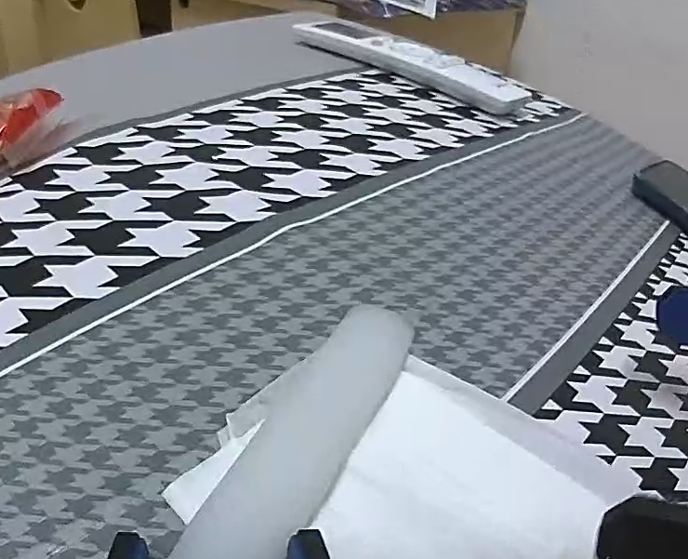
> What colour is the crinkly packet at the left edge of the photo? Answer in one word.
Red
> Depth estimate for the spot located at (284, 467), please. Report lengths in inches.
Approximately 5.1 inches
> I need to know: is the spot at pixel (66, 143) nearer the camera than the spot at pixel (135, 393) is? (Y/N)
N
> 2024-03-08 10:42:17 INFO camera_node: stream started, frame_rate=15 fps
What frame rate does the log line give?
15 fps
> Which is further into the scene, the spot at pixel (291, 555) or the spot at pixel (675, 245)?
The spot at pixel (675, 245)
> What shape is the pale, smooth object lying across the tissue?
a long cylinder
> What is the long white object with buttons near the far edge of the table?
It is a remote control.
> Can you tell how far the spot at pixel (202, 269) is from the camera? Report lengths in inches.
Approximately 7.8 inches
